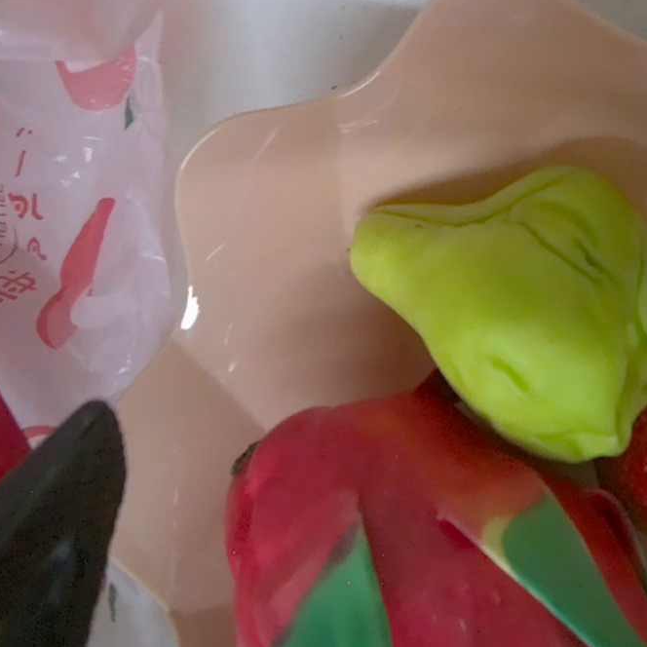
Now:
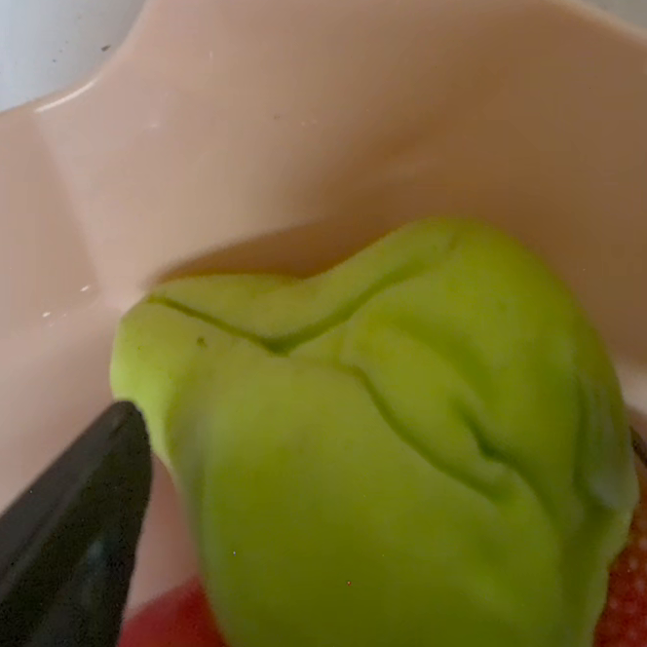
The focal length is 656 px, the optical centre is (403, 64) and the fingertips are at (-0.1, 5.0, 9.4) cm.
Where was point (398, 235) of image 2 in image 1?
[534, 173]
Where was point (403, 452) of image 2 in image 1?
[549, 256]
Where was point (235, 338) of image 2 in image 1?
[438, 225]
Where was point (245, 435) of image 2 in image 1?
[456, 253]
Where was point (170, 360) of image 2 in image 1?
[398, 235]
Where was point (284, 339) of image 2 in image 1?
[468, 222]
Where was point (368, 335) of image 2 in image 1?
[525, 210]
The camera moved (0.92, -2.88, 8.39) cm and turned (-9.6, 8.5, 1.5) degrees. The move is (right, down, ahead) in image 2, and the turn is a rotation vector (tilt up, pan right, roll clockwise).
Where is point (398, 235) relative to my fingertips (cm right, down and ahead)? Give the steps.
In image 1: (534, 173)
Lens distortion: small
Corrected for the turn = (534, 173) rotated by (9.6, -8.5, -1.5) degrees = (435, 59)
Parallax in y = 59 - 235 = -176 px
Pixels from centre = 59 - 64 = -5 px
Depth = (focal length * move down - pixels from centre * move ahead) / parallax = (656 * (-2.88) - (-5) * 8.39) / (-176) = (-1889.28 - (-41.95)) / (-176) = -1847.33 / (-176) = 10.5 cm
Right of the camera = (x - centre x) * depth / focal length = (398 - 403) * 10.5 / 656 = -0.1 cm
Down from the camera = (y - centre y) * depth / focal length = (235 - 64) * 10.5 / 656 = 2.7 cm
From the fingertips = (right, down, depth) - fingertips = (-0.1, 2.7, 10.5) - (-0.1, 5.0, 9.4) = (0.0, -2.3, 1.1) cm
Between the fingers? no
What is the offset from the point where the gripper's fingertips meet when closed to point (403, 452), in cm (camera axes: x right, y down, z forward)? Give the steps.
In image 1: (549, 256)
Lens distortion: small
Corrected for the turn = (549, 256) rotated by (9.6, -8.5, -1.5) degrees = (449, 136)
Parallax in y = 136 - 452 = -316 px
Pixels from centre = 136 - 64 = 72 px
Depth = (focal length * move down - pixels from centre * move ahead) / parallax = (656 * (-2.88) - 72 * 8.39) / (-316) = (-1889.28 - 604.08) / (-316) = -2493.36 / (-316) = 7.9 cm
Right of the camera: about 0.0 cm
Down from the camera: about 4.4 cm
From the fingertips = (right, down, depth) - fingertips = (0.0, 4.4, 7.9) - (-0.1, 5.0, 9.4) = (0.1, -0.6, -1.5) cm
Between the fingers? maybe
